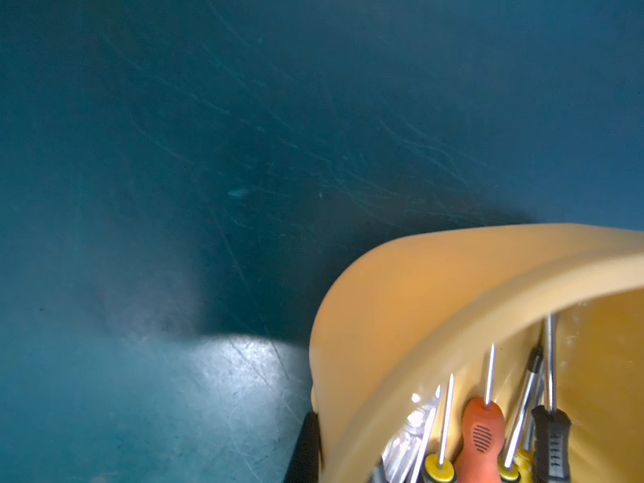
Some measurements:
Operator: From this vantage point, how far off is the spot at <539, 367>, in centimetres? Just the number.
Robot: 12.9
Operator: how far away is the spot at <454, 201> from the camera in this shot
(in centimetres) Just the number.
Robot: 10.6
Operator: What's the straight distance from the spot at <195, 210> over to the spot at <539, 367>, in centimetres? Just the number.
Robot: 16.7
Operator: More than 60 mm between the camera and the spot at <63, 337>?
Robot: Yes
